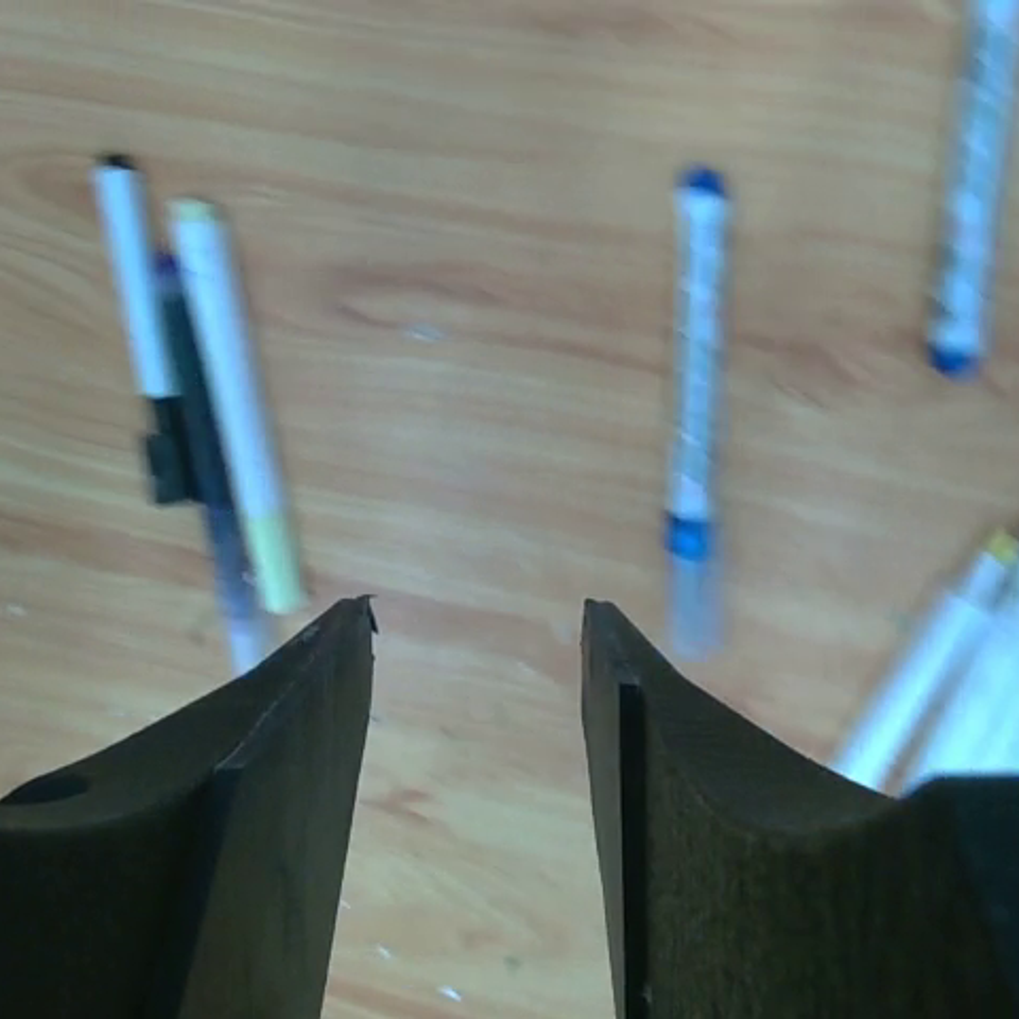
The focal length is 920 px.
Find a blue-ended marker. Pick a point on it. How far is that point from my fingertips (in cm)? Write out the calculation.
Where the fingertips would meet: pixel (475, 624), depth ≈ 14.9 cm
Blue-ended marker: pixel (691, 546), depth ≈ 25.5 cm
Forward = object depth − fingertip depth = 25.5 − 14.9 = 10.6 cm
Right of the fingertips ≈ 5.6 cm
Down from the fingertips ≈ -0.8 cm
Distance = √(forward² + right² + down²) = √(10.6² + 5.6² + (-0.8)²) = 12.0 cm
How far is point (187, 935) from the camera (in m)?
0.064
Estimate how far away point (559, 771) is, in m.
0.284
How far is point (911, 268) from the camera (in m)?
0.241
